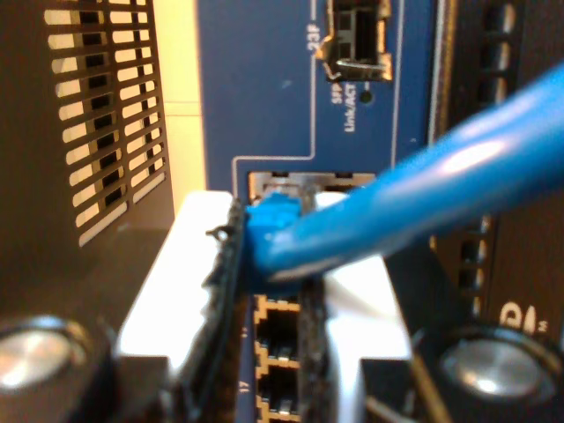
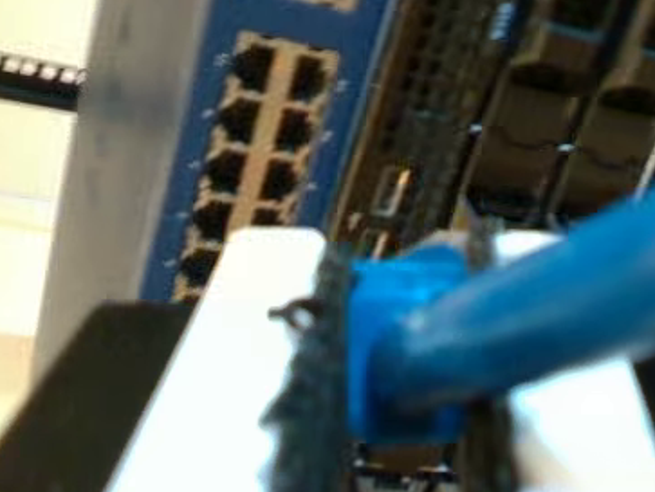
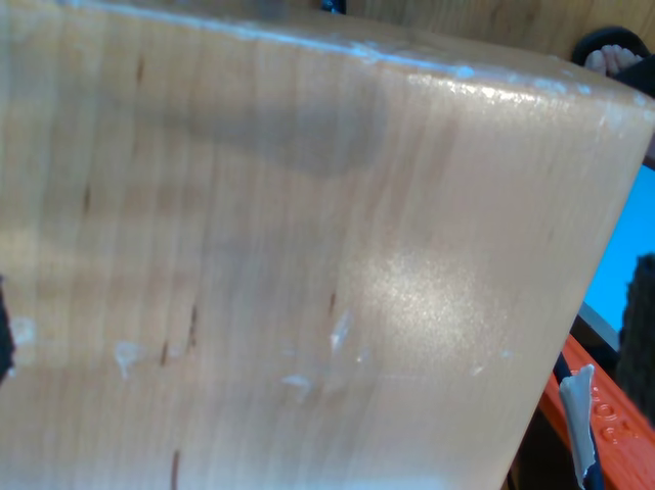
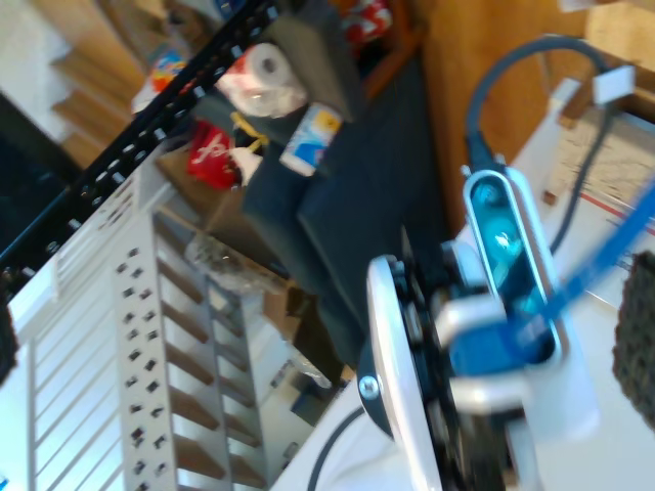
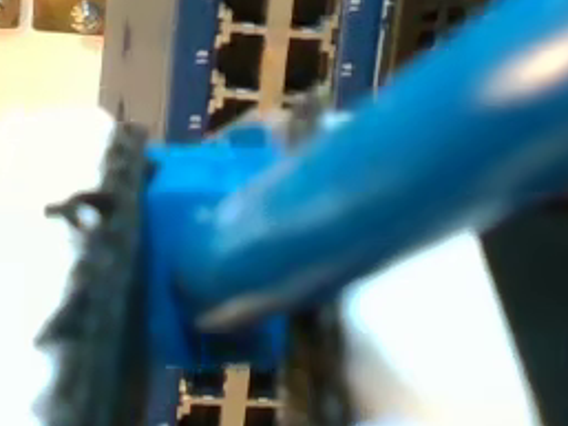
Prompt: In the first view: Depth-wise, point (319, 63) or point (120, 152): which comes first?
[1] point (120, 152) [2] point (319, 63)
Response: [2] point (319, 63)

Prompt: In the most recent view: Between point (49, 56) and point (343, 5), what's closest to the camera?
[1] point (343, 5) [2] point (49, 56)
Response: [1] point (343, 5)

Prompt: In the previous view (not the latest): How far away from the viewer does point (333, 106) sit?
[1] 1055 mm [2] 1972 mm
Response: [2] 1972 mm

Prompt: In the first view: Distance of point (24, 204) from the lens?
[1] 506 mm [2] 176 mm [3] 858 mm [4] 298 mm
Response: [4] 298 mm

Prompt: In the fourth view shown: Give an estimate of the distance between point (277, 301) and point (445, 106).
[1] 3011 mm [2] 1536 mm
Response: [2] 1536 mm

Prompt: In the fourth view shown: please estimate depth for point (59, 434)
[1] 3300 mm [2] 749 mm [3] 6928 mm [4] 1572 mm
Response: [1] 3300 mm

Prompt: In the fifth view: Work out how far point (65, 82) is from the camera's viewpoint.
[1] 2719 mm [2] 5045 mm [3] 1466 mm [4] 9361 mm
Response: [1] 2719 mm

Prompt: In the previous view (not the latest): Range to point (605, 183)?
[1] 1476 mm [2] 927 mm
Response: [1] 1476 mm

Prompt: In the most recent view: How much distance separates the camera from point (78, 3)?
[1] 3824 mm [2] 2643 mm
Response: [2] 2643 mm

